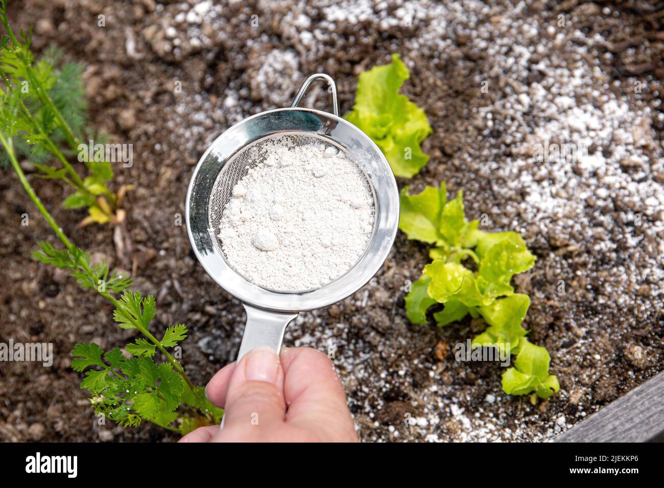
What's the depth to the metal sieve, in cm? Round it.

33

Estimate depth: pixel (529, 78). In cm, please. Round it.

38

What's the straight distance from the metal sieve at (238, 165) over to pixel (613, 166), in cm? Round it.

18

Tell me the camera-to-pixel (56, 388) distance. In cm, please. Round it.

36

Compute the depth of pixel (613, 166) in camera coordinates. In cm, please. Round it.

37

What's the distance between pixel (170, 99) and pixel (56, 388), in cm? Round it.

15

